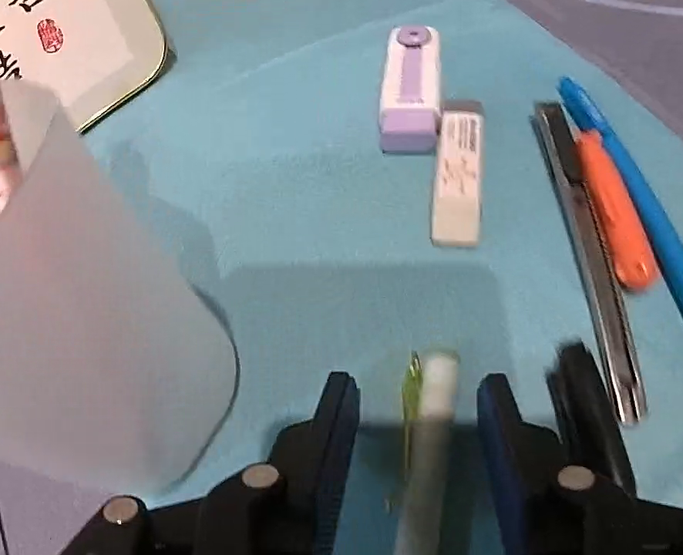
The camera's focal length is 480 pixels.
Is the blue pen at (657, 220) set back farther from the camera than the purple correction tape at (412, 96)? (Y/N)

N

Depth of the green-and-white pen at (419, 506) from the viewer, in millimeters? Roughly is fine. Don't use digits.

One hundred eleven millimetres

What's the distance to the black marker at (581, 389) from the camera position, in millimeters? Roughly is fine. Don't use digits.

One hundred eleven millimetres

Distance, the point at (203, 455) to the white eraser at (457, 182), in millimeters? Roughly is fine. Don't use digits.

One hundred eighteen millimetres

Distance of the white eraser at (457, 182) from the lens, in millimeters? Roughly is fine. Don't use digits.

One hundred fifty-one millimetres

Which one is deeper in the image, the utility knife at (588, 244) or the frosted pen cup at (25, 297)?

The utility knife

